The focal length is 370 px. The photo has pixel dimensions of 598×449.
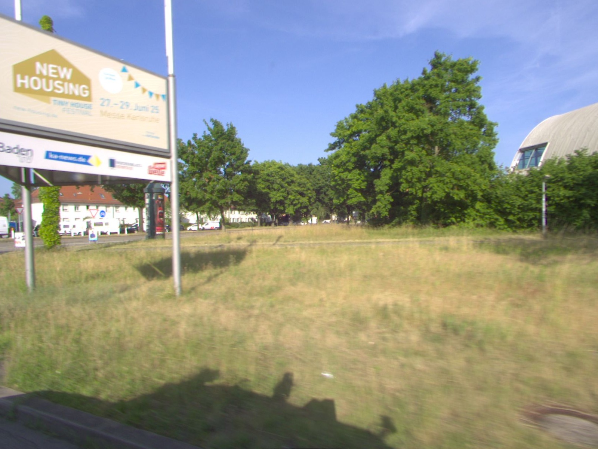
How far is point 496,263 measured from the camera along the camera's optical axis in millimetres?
11373

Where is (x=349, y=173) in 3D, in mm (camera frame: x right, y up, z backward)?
(4880, 4764, -35476)

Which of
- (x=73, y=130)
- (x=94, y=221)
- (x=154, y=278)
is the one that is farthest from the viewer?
(x=94, y=221)

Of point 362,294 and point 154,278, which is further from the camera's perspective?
point 154,278

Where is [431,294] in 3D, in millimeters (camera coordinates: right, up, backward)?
(2812, -1435, -7727)

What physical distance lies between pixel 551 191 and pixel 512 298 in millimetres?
19128

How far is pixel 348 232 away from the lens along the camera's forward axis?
27373mm

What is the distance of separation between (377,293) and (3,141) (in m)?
6.82

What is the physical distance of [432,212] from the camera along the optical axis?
3304 cm

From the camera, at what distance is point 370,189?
4626 cm

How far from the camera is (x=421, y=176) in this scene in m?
25.5

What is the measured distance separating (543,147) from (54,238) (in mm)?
54426

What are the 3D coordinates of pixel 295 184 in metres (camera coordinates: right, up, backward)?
(-0.45, 4.93, -47.51)

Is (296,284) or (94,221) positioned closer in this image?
(296,284)

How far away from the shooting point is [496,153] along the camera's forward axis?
24.6 metres

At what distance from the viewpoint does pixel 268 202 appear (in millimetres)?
46510

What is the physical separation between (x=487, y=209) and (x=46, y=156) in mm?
27372

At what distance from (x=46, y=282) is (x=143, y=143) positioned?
461 centimetres

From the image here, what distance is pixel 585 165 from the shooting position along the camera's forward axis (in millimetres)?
22355

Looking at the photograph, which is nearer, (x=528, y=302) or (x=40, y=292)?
(x=528, y=302)

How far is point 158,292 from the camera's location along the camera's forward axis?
27.3 feet

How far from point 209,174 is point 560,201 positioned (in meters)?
28.4

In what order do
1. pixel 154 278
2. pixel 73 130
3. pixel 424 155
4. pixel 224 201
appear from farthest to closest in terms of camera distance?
1. pixel 224 201
2. pixel 424 155
3. pixel 154 278
4. pixel 73 130
